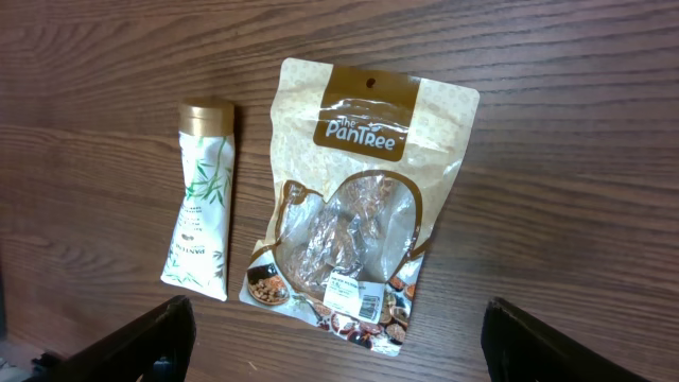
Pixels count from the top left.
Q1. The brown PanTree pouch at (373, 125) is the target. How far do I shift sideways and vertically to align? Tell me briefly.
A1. Correction is 27 mm right and 7 mm up.

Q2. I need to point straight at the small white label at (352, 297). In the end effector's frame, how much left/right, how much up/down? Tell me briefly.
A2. You'd move 13 mm right and 131 mm down.

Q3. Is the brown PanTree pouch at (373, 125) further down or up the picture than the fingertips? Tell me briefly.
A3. The brown PanTree pouch at (373, 125) is further up in the picture.

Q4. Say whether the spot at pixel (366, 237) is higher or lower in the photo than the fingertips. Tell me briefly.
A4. In the photo, the spot at pixel (366, 237) appears higher than the fingertips.

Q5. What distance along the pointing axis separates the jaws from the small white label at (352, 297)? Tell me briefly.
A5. It's 153 mm.

